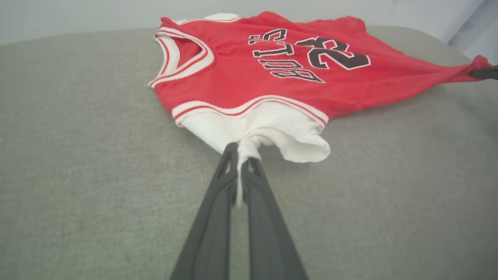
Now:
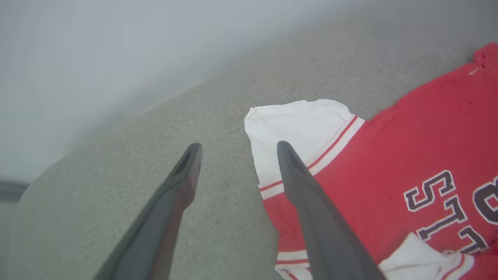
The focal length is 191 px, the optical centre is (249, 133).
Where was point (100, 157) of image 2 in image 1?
[68, 38]
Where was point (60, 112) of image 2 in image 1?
[53, 20]
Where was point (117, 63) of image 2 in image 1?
out of view
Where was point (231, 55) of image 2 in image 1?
hidden
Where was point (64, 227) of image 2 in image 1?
out of view
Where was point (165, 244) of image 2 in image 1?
on the gripper
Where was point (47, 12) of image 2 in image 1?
out of view
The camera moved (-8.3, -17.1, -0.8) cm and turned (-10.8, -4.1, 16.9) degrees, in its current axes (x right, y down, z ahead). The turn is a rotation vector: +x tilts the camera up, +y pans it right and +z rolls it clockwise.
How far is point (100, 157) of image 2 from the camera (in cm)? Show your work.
Same point in image 1: (68, 38)
Lens distortion: too large to triangulate
Estimated depth ≈ 32.2 cm
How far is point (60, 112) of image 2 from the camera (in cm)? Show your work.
Same point in image 1: (53, 20)
Lens distortion: too large to triangulate
Estimated depth ≈ 45.8 cm
